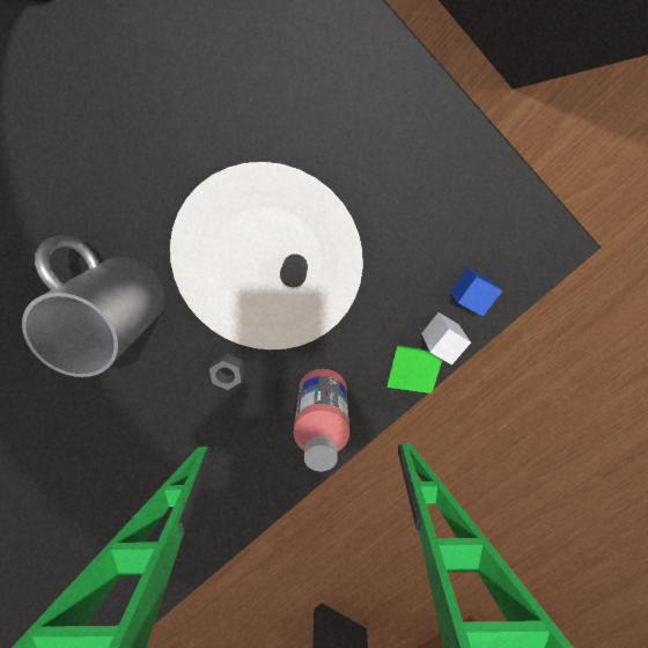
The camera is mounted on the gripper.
Across and up/down, how far is the cap seen at (294, 270) from where the TCP is pointing in centimetres? -> Adjust 2.0 centimeters left and 0.3 centimeters up.
Along the approach axis only, how far from the fingertips to the bottle seen at (322, 418) in centimetres? -> 19.1 centimeters in the pointing direction.
How far away from the viewer does the mug seen at (78, 325) sit in centimetres? -> 39.2 centimeters from the camera.
Which way is the block seen at (446, 338), left or right of the gripper jaws? -> My answer: right.
